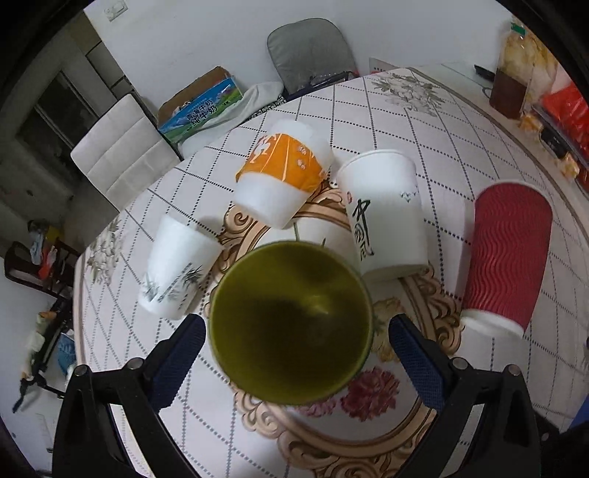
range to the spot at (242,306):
10.8 cm
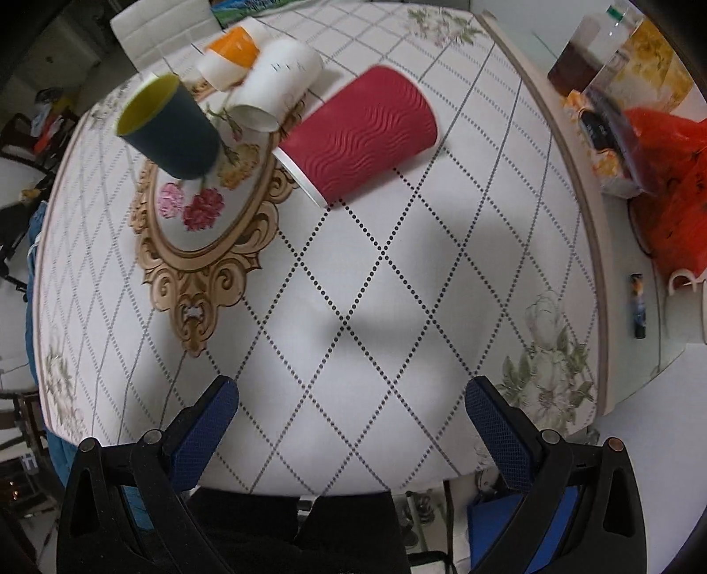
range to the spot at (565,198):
21.3 cm
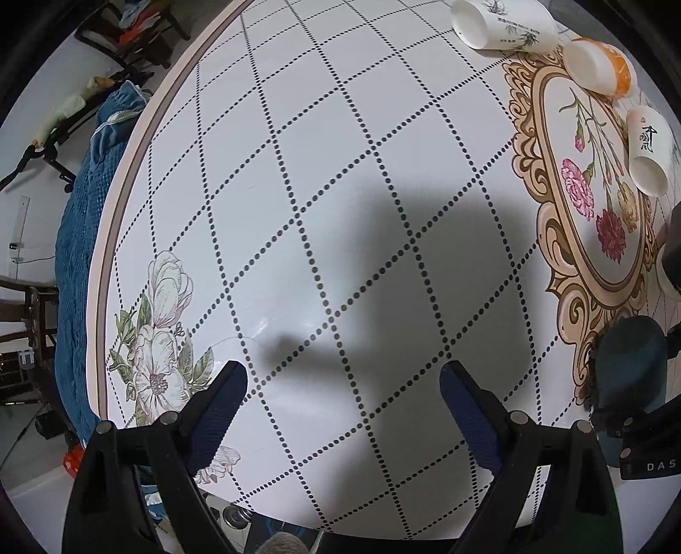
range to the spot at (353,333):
14.3 cm
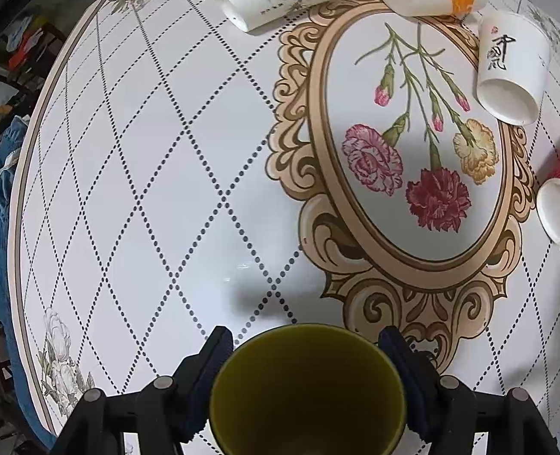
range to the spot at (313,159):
16.0 cm
